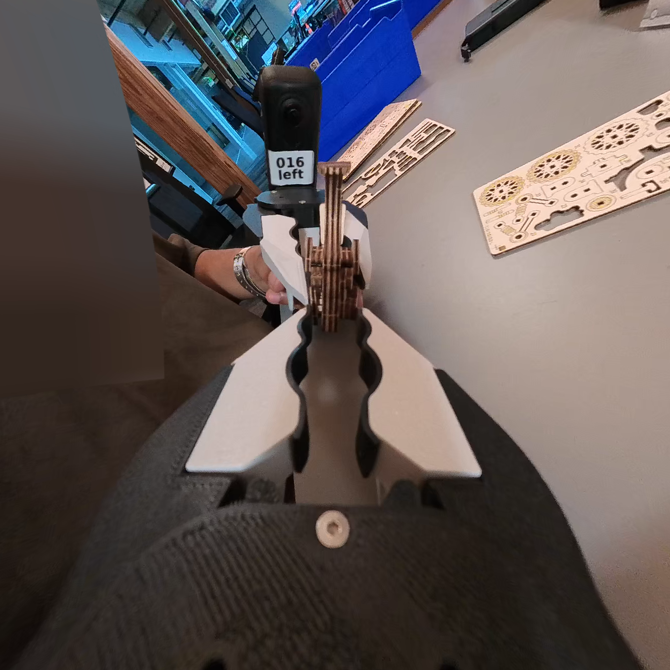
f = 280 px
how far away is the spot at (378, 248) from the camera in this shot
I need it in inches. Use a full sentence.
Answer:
The camera is separated from the spot at (378, 248) by 12.5in.
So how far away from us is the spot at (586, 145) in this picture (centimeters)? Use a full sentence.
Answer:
The z-distance from the camera to the spot at (586, 145) is 21.5cm.
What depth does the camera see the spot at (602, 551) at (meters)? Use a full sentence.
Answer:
From the viewpoint of this photo, the spot at (602, 551) is 0.114m away.
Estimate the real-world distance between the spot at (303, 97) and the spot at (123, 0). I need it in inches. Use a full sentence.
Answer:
Measured in 3D, the distance from the spot at (303, 97) to the spot at (123, 0) is 266.6in.
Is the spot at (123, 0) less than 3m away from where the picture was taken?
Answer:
No
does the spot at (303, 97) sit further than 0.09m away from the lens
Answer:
Yes
